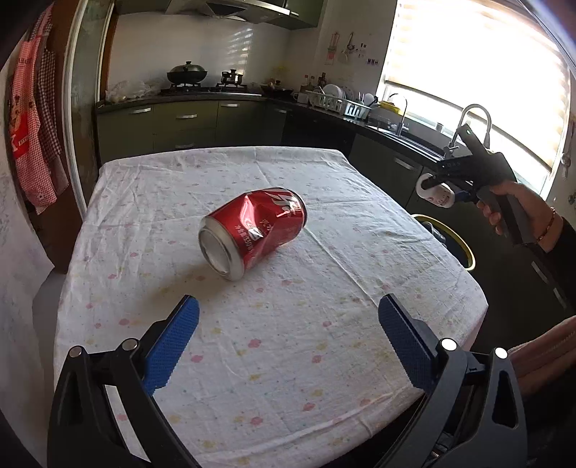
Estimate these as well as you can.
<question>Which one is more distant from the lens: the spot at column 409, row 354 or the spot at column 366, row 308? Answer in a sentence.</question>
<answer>When the spot at column 409, row 354 and the spot at column 366, row 308 are compared by camera distance, the farther is the spot at column 366, row 308.</answer>
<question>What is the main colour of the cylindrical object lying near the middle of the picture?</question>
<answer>Red</answer>
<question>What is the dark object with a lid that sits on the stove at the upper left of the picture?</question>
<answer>A cooking pot</answer>
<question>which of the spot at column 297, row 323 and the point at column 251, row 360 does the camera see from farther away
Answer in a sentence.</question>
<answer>Between the point at column 251, row 360 and the spot at column 297, row 323, the one that lies farther from the camera is the spot at column 297, row 323.</answer>
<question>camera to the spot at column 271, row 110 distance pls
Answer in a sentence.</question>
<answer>In this image, the depth of the spot at column 271, row 110 is roughly 146.5 centimeters.</answer>
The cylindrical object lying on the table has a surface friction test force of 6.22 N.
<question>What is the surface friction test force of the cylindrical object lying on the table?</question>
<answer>6.22 N</answer>
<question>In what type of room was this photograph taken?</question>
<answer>The photograph was taken in a kitchen.</answer>
